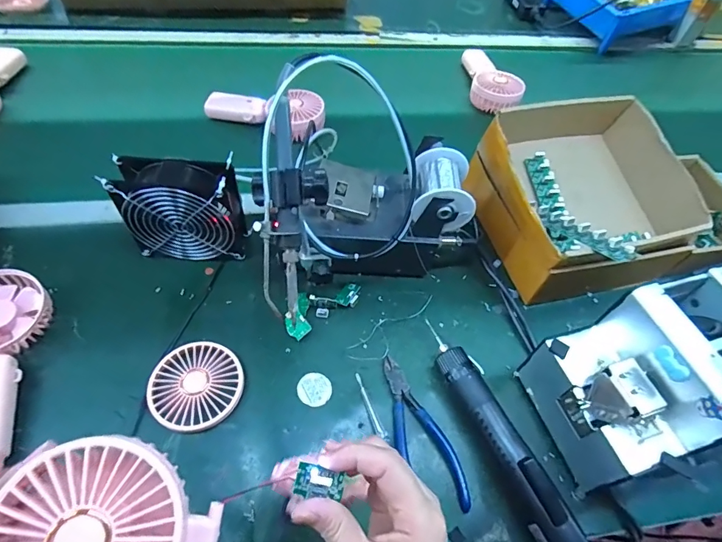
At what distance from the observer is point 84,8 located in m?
0.764

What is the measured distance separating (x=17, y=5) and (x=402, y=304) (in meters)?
0.889

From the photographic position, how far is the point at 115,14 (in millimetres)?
776

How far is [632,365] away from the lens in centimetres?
36.7

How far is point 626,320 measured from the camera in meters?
0.394

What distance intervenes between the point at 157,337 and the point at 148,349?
15 mm

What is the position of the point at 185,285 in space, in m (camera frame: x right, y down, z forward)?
(-0.202, 0.017, 0.488)

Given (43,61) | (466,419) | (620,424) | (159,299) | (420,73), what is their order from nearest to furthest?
(620,424) < (466,419) < (159,299) < (43,61) < (420,73)

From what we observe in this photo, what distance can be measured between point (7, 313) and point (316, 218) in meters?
0.324

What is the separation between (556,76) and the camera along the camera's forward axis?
2.870 feet

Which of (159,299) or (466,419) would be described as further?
(159,299)

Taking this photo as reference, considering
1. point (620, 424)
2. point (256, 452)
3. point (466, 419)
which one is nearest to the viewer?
point (620, 424)

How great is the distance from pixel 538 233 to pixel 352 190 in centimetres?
21.0

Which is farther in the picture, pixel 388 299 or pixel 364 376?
pixel 388 299

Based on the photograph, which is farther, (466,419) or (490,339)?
(490,339)

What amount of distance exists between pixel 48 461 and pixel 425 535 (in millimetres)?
200

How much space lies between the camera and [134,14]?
0.786 metres

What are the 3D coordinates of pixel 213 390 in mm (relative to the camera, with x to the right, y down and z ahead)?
(-143, 116, 411)

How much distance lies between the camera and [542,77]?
2.819 ft

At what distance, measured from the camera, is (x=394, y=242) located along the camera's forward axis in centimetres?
45.3

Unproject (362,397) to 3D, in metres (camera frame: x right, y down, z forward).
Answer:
(0.002, 0.128, 0.429)

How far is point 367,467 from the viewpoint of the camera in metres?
0.251

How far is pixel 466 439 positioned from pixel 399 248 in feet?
0.722
